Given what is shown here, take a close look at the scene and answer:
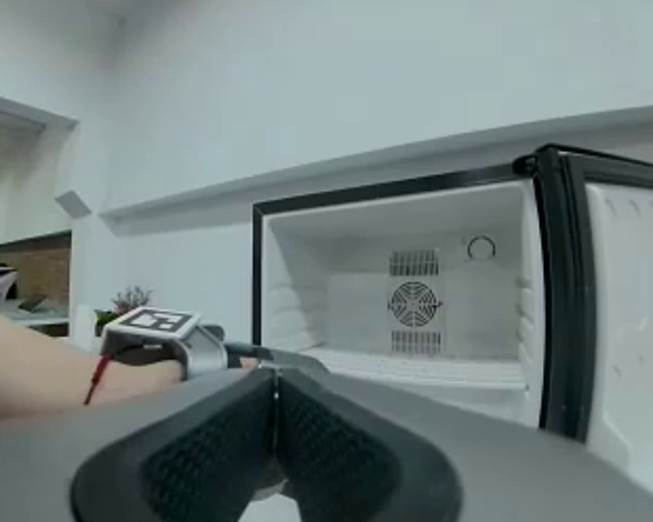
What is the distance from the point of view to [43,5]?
1.391m

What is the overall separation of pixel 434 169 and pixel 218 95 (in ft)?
3.517

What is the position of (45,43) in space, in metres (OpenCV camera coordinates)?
(-2.112, -1.646, 1.490)

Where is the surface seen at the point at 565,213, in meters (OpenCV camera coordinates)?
(0.236, -0.040, 0.281)

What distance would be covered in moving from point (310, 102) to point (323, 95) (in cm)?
5.6

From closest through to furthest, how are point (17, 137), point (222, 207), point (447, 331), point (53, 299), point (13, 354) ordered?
point (13, 354)
point (447, 331)
point (222, 207)
point (53, 299)
point (17, 137)

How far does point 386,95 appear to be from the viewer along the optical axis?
995 mm

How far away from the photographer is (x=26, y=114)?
159.3 centimetres

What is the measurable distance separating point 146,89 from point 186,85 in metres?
0.481

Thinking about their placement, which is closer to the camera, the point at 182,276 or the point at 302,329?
the point at 302,329

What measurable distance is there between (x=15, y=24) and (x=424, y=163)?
294.6 cm

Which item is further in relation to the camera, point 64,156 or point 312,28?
point 64,156

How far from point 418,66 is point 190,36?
1428 mm

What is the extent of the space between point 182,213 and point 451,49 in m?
1.500

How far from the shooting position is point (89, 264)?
188.7 cm

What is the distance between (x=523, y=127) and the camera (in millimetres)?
841

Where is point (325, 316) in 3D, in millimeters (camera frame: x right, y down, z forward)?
(-1, 116, 659)

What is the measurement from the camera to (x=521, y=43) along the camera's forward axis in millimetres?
800

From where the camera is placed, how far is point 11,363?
13.9cm

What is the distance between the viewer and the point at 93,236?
1.904m

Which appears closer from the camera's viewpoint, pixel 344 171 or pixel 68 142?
pixel 344 171

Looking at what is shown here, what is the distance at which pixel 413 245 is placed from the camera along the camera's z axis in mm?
602

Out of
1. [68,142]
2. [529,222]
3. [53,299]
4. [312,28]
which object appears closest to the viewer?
[529,222]
